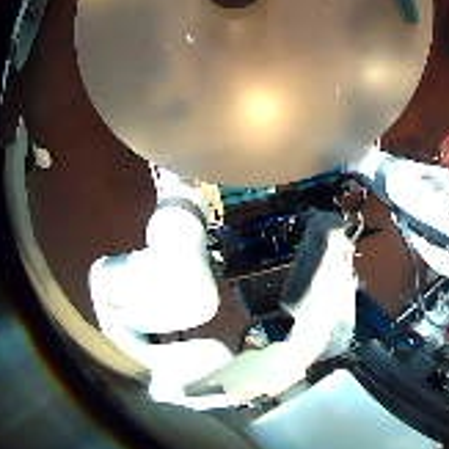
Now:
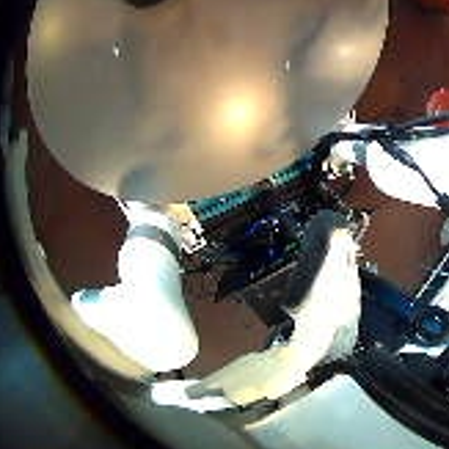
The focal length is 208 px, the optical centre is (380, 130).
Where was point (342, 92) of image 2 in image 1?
[375, 120]
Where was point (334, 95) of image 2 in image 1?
[368, 121]
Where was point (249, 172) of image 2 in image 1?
[283, 174]
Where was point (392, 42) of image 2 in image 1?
[426, 81]
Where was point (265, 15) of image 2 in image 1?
[326, 42]
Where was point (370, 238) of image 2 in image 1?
[359, 258]
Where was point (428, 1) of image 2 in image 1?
out of view
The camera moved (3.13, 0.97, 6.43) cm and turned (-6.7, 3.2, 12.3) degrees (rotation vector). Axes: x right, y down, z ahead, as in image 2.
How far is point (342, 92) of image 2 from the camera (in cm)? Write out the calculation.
Match in image 1: (375, 120)
Lens distortion: small
Without the rotation = (375, 120) rotated by (6.7, -3.2, -12.3) degrees = (359, 98)
Parallax in x = 359 − 342 = 17 px
Pixels from centre = 359 − 380 = -21 px
Depth = (focal length × move right − pixels from centre × move ahead) / parallax = (208 × 3.13 − (-21) × 6.43) / 17 = (651.04 − (-135.03)) / 17 = 786.07 / 17 = 46.2 cm
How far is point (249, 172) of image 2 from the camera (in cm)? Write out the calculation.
Match in image 1: (283, 174)
Lens distortion: too large to triangulate
Depth ≈ 32.9 cm
